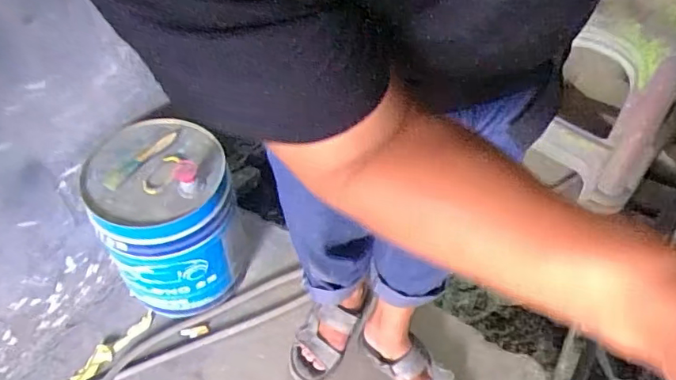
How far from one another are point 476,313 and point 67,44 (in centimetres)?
113.0

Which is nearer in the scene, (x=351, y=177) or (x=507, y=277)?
(x=507, y=277)

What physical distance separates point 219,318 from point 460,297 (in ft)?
2.113

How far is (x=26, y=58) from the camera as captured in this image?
829 millimetres

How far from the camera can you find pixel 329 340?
43.79 inches

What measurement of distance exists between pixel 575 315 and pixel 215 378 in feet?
3.180

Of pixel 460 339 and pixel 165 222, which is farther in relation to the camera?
pixel 460 339

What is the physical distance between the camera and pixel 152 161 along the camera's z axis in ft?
3.367

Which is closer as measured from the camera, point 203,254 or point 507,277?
point 507,277

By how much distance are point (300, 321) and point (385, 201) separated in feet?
2.838

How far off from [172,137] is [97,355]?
19.07 inches

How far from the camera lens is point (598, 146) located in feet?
4.106

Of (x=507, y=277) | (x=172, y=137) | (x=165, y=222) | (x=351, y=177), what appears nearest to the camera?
(x=507, y=277)

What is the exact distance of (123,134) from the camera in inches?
41.77

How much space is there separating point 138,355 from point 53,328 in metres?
0.184

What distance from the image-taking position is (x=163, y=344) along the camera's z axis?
1.149 meters

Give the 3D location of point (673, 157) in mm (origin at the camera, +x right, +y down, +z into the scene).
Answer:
(870, -83, 1413)

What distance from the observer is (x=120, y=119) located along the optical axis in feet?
3.453

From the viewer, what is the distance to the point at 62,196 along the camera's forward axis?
3.447 ft

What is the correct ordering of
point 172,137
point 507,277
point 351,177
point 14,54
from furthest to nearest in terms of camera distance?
point 172,137 → point 14,54 → point 351,177 → point 507,277

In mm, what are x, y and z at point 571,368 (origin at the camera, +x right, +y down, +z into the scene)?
(464, 355, 1083)

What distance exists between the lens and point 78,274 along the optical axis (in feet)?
3.794

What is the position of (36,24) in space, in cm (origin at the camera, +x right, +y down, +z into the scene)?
(-46.2, -25.2, 83.3)
